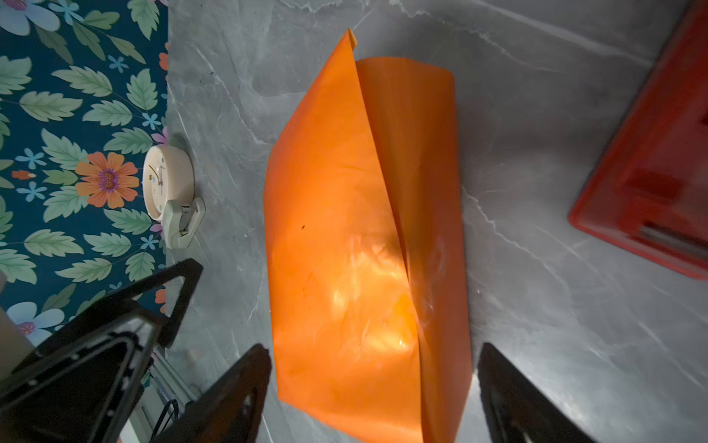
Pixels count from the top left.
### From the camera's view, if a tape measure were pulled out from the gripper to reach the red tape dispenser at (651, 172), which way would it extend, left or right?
right

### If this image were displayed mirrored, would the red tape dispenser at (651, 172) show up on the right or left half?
left

